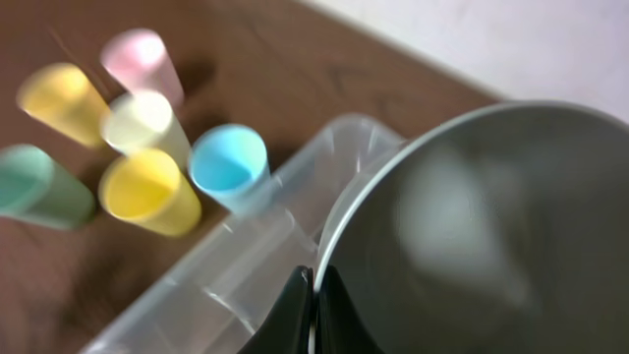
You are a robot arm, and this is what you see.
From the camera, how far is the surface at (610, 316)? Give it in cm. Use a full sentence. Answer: The distance from the camera to the surface at (610, 316) is 12.5 cm.
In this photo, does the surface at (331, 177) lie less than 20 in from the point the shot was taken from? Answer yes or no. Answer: Yes.
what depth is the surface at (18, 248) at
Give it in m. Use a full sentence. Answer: From the viewpoint of this photo, the surface at (18, 248) is 0.382 m away.
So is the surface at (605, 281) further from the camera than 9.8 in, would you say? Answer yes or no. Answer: No.
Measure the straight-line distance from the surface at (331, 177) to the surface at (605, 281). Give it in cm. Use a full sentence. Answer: The 3D distance between the surface at (331, 177) and the surface at (605, 281) comes to 19.3 cm.
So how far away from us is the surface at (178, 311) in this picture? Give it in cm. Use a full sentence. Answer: Seen from the camera, the surface at (178, 311) lies at a depth of 23.2 cm.
